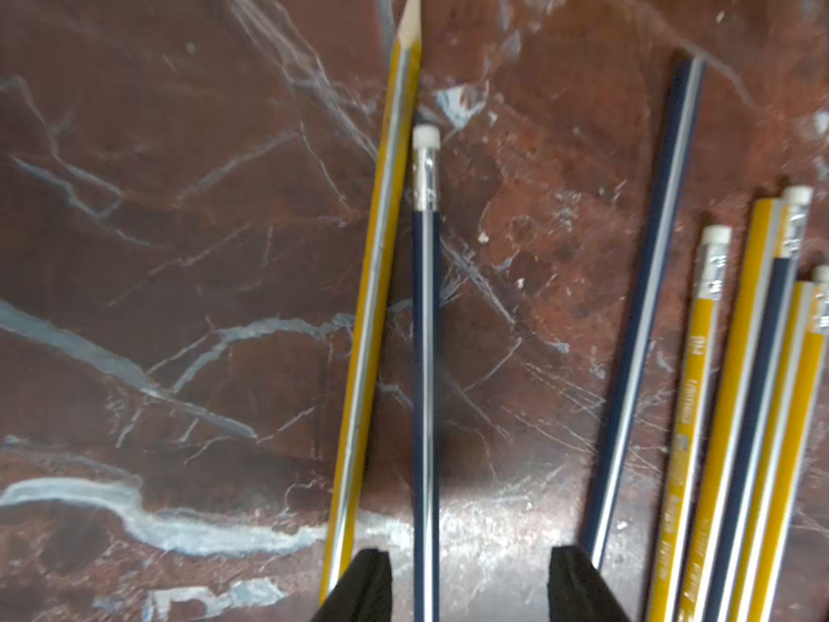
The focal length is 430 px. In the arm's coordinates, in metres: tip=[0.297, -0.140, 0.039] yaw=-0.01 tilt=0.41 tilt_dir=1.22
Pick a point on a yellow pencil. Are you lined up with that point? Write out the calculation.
Yellow pencil: pixel (405, 58)
Spot straight below the gripper: (455, 501)
Error right in the picture ≈ -0.013 m
Error up in the picture ≈ 0.112 m
Picture right, in the arm's axes = (cos(yaw), sin(yaw)) = (cos(-0.01), sin(-0.01)) = (1.000, -0.010)
Picture up, in the arm's axes = (-sin(yaw), cos(yaw)) = (0.010, 1.000)
Move = error right × picture right + error up × picture up = -0.013 × (1.000, -0.010) + 0.112 × (0.010, 1.000) = (-0.012, 0.112) m
New position = tip + move = (0.297, -0.140) + (-0.012, 0.112) = (0.285, -0.028) m
Length of the move = √((-0.012)² + 0.112²) = 0.113 m
Lined up (within 0.02 m)? 0.113 ≥ 0.02, so no
